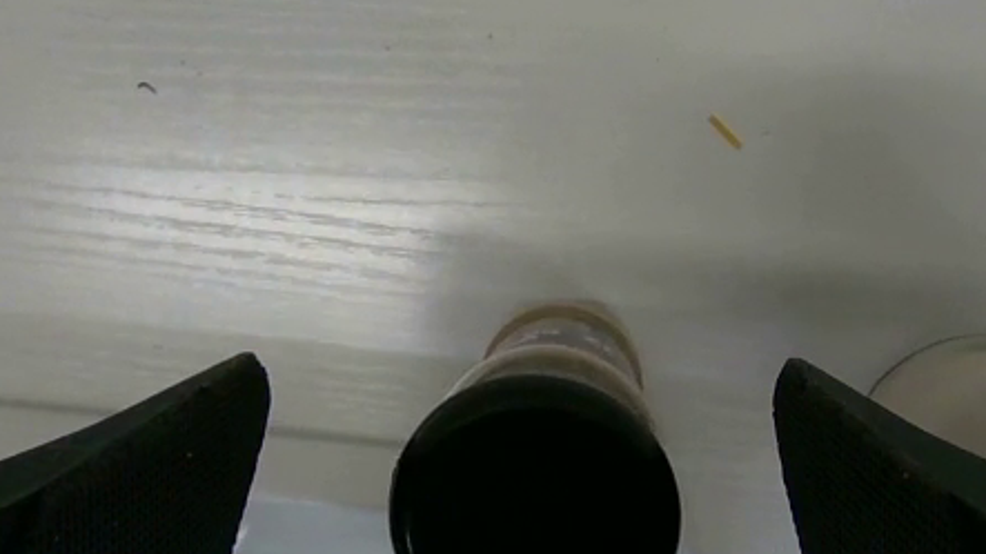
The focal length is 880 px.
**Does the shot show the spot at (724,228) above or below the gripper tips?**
above

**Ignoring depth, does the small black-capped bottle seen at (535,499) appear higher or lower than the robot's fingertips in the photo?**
lower

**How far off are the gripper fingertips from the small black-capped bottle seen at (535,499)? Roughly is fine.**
3 cm

